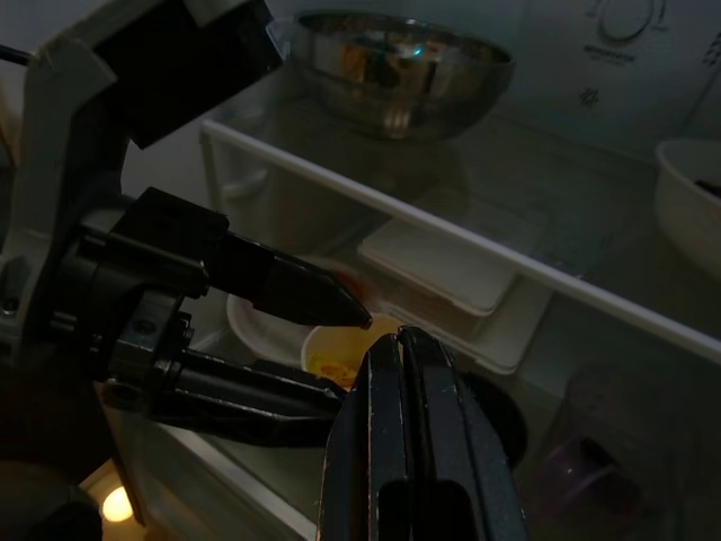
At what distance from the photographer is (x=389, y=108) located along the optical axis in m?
0.307

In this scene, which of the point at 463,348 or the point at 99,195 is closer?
the point at 99,195

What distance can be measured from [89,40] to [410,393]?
0.334 ft

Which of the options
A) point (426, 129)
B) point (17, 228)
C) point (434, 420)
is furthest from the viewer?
point (426, 129)

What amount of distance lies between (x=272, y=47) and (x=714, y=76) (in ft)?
1.364

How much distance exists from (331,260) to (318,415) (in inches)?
14.69

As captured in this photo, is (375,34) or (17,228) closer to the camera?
(17,228)

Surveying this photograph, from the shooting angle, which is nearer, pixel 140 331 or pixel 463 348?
pixel 140 331

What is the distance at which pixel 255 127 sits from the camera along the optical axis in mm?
367

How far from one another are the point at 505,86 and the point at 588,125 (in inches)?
6.00

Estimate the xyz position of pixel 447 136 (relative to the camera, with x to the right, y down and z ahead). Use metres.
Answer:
(0.065, -0.097, 0.341)

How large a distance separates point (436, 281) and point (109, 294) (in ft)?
1.134

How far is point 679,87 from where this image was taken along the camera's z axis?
0.386 metres

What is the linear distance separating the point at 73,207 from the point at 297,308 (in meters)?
0.086

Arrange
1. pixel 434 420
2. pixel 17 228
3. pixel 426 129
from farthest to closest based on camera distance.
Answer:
pixel 426 129, pixel 17 228, pixel 434 420

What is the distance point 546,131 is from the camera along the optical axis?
461 mm

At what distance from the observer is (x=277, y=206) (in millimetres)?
434

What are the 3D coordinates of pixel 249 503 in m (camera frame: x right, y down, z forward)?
(-0.089, 0.189, 0.359)

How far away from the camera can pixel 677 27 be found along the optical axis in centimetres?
36.9

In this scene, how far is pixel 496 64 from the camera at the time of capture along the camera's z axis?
1.008 ft

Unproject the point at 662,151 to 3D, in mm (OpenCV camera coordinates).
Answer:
(191, -73, 286)

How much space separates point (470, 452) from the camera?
0.069 meters

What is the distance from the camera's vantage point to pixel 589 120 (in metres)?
0.436
